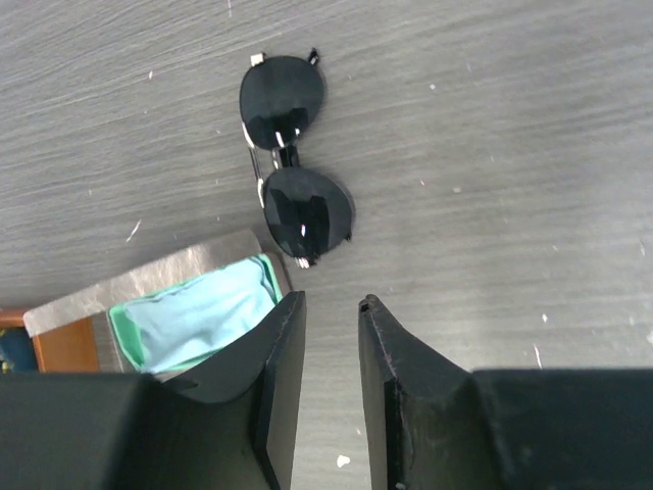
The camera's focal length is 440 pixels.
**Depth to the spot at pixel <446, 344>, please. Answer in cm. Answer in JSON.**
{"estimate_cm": 27.5}

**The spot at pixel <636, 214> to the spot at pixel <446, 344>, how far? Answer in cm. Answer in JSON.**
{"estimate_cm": 12.8}

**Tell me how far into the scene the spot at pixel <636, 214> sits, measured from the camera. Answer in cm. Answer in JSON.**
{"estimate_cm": 23.1}

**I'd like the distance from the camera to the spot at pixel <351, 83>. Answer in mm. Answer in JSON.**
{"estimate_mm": 283}

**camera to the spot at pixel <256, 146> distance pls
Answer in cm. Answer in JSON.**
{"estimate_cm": 31.2}

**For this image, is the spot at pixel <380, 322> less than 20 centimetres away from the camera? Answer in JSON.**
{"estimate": true}

